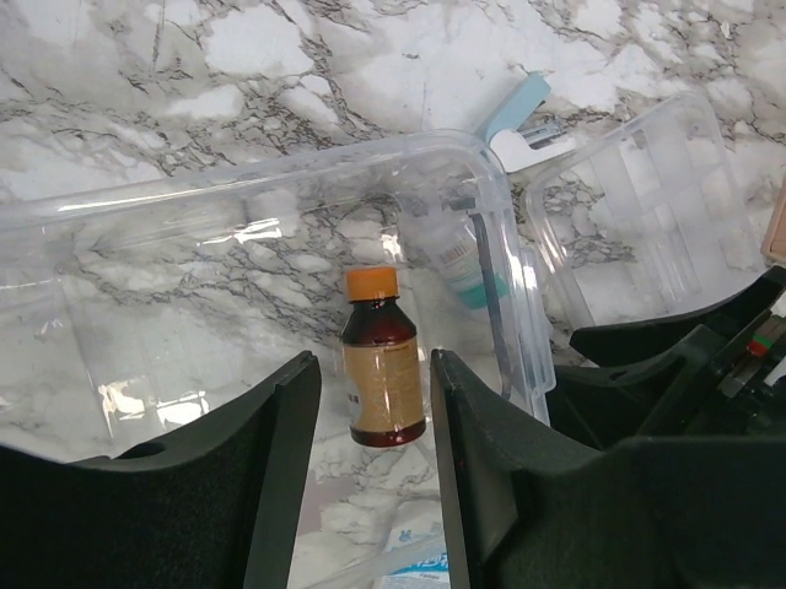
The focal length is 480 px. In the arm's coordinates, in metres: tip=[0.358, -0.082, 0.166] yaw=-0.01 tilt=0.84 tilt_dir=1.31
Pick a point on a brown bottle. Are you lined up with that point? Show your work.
Brown bottle: at (377, 336)
Where the gripper would land if it went straight down: (317, 316)
Error right in the image ~ 0.027 m
Error up in the image ~ -0.008 m
Image right, in the arm's axes = (cos(yaw), sin(yaw)) = (cos(-0.01), sin(-0.01)) = (1.000, -0.010)
Image up, in the arm's axes = (-sin(yaw), cos(yaw)) = (0.010, 1.000)
Move = error right * image right + error up * image up = 0.027 * (1.000, -0.010) + (-0.008) * (0.010, 1.000) = (0.027, -0.008) m
New position = tip + move = (0.358, -0.082) + (0.027, -0.008) = (0.385, -0.090) m
Length of the move = sqrt(0.027**2 + (-0.008)**2) = 0.028 m
Lined up (within 0.02 m)? 0.028 >= 0.02, so no
